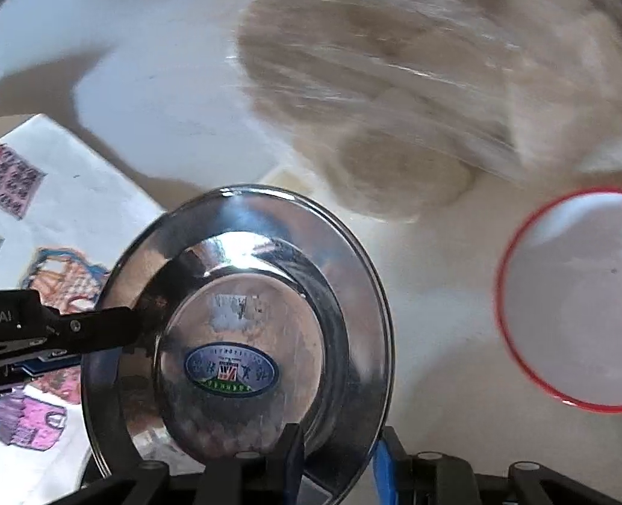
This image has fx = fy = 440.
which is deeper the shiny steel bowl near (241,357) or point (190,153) point (190,153)
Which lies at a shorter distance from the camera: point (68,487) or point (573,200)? point (573,200)
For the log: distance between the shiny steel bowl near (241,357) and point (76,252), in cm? 18.2
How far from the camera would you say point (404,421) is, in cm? 18.7
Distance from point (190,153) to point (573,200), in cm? 22.4
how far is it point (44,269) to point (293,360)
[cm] 21.6
